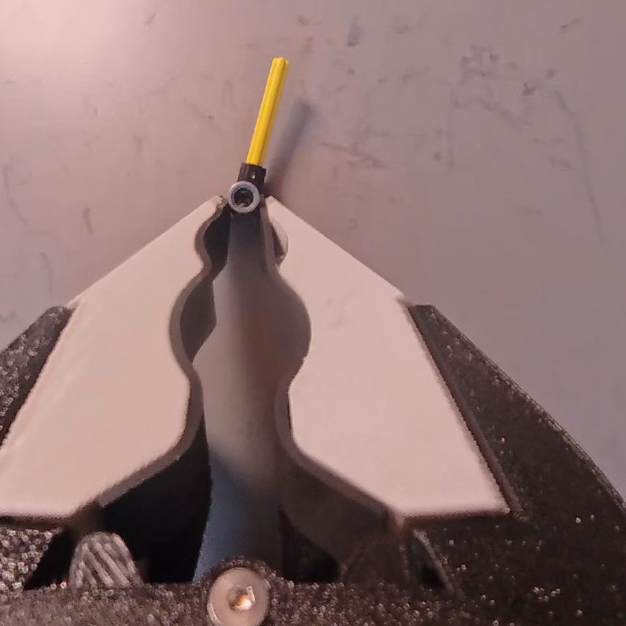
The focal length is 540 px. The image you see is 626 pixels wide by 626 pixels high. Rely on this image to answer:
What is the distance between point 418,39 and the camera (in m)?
0.16

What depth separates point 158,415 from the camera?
0.08m

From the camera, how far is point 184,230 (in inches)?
4.55

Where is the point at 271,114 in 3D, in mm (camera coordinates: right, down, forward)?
(-13, -57, 145)

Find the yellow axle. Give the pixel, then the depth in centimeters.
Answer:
(268, 114), 14.5 centimeters

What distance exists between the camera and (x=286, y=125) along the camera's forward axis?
0.506 feet

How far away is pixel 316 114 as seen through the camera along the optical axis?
155 millimetres

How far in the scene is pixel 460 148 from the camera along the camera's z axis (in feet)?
0.50

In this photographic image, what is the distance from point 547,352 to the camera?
149 mm

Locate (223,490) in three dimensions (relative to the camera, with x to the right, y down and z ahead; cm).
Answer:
(-2.5, 4.6, 14.5)

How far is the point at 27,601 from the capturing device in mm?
52
